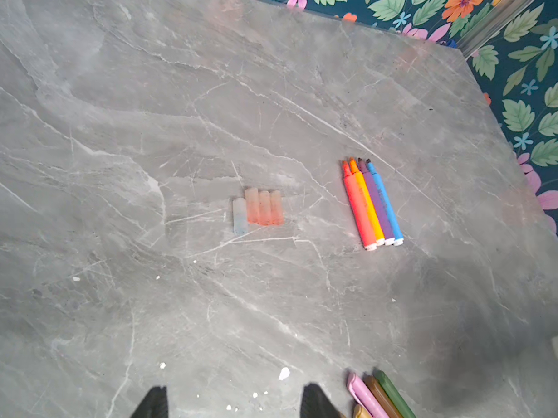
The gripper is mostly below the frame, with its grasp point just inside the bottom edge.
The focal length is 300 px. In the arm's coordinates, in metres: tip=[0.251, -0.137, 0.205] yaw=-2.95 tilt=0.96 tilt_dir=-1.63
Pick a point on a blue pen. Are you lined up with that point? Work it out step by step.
Blue pen: at (377, 177)
Where the gripper would land if lowered straight down: (156, 395)
Offset right in the image ≈ 0.277 m
Offset up in the image ≈ 0.254 m
Image right, in the arm's axes = (cos(yaw), sin(yaw)) = (cos(-2.95), sin(-2.95)) = (-0.982, -0.190)
Image up, in the arm's axes = (-sin(yaw), cos(yaw)) = (0.190, -0.982)
Move = offset right × image right + offset up × image up = 0.277 × (-0.982, -0.190) + 0.254 × (0.190, -0.982) = (-0.224, -0.302) m
Goal = tip + move = (0.251, -0.137) + (-0.224, -0.302) = (0.027, -0.439) m
Distance to move = √((-0.224)² + (-0.302)²) = 0.376 m
Lined up (within 0.02 m)? 0.376 ≥ 0.02, so no
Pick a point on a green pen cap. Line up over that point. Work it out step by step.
Green pen cap: at (380, 376)
Where the gripper would land if lowered straight down: (156, 395)
Offset right in the image ≈ 0.234 m
Offset up in the image ≈ 0.014 m
Image right, in the arm's axes = (cos(yaw), sin(yaw)) = (cos(-2.95), sin(-2.95)) = (-0.982, -0.190)
Image up, in the arm's axes = (-sin(yaw), cos(yaw)) = (0.190, -0.982)
Move = offset right × image right + offset up × image up = 0.234 × (-0.982, -0.190) + 0.014 × (0.190, -0.982) = (-0.227, -0.058) m
Goal = tip + move = (0.251, -0.137) + (-0.227, -0.058) = (0.024, -0.195) m
Distance to move = √((-0.227)² + (-0.058)²) = 0.234 m
Lined up to begin with (within 0.02 m)? 0.234 ≥ 0.02, so no
